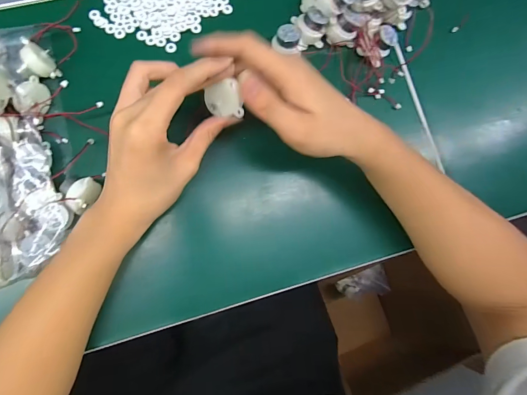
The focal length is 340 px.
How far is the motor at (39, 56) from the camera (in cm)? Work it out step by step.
Edges: (19, 50), (59, 74)
Actual span ≈ 4.4 cm
Span in pixels = √((59 - 19)² + (74 - 50)²) = 47 px
Distance from the camera = focal length × actual span / span in pixels = 340 × 4.4 / 47 = 31.8 cm
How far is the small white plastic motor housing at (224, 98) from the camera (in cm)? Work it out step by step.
Edges: (224, 78), (224, 117)
Actual span ≈ 3.3 cm
Span in pixels = 117 - 78 = 39 px
Distance from the camera = focal length × actual span / span in pixels = 340 × 3.3 / 39 = 28.8 cm
